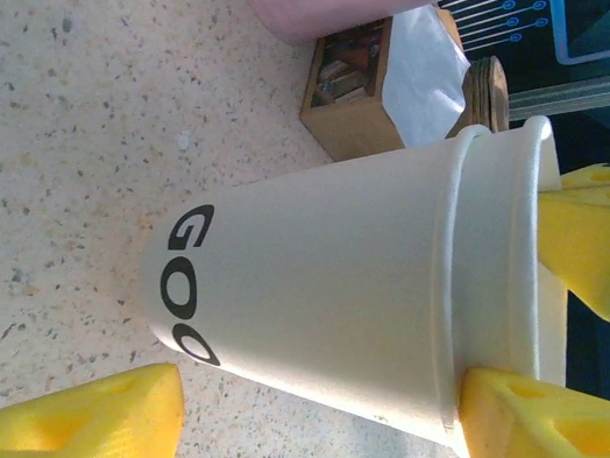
(1) i need the depth for the cup located at (338, 282)
Measure in cm. Roughly is fine.
Solution: 10
(2) How far would I have to move to get from the cup located at (338, 282) to the small wooden box located at (349, 90) in a straight line? Measure in cm. Roughly is fine.
Solution: 20
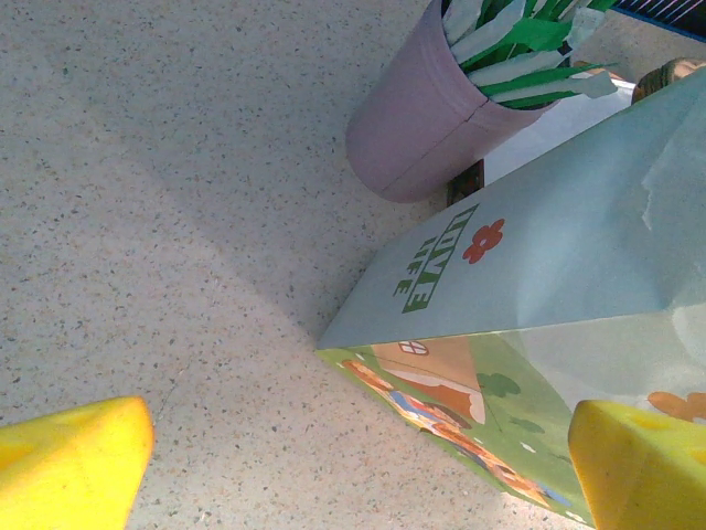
(3) i need the depth for the tabletop located at (164, 198)
Measure in cm. Roughly is fine.
Solution: 32
(4) How far would I have to move to get from the tabletop located at (164, 198) to point (114, 242) in a straight line? Measure in cm. Roughly is fine.
Solution: 5
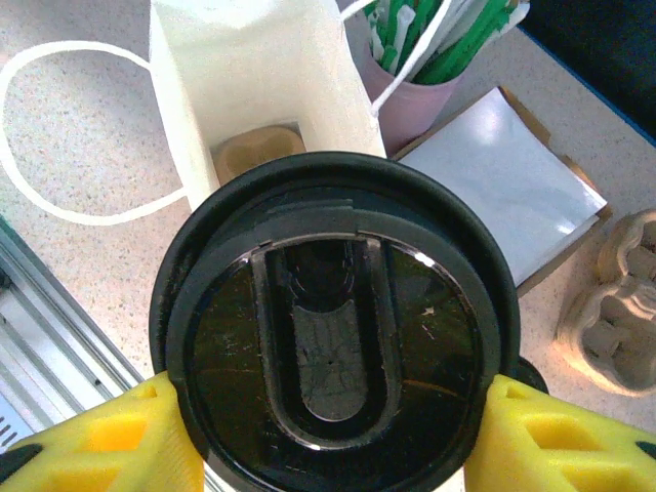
(5) i need the depth for the takeout coffee located at (333, 328)
Measure in cm. Roughly is fine.
Solution: 8
(6) How far would I have to move to get from point (438, 97) to the pulp cup carrier located at (615, 308) in a straight line? Measure in cm. Roughly is fine.
Solution: 31
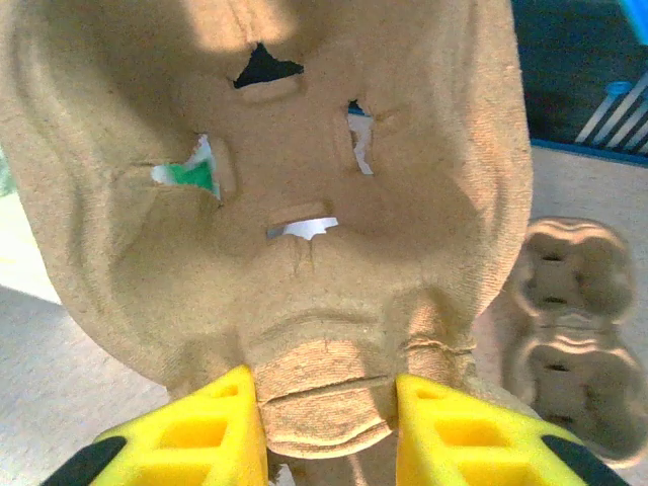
(7) i need the depth for the brown pulp cup carrier located at (305, 201)
Measure in cm. Roughly is fine.
Solution: 12
(8) How far would I have to move to get from point (155, 86) to the brown pulp cup carrier located at (305, 201) in a straight line? Measure in cm. Roughly is fine.
Solution: 5
